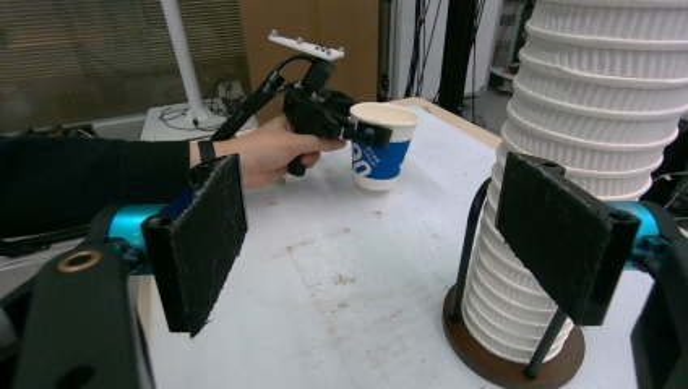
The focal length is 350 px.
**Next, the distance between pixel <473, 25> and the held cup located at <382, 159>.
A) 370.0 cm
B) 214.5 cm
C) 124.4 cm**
C

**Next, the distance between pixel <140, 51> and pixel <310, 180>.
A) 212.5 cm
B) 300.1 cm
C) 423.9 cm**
A

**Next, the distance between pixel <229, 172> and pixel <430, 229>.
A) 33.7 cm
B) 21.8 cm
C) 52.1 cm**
A

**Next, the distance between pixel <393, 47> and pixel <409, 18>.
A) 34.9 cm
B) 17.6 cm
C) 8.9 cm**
B

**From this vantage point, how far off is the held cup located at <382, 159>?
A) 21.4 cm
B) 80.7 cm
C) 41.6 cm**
C

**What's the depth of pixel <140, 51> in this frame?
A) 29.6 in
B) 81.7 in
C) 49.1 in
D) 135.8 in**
B

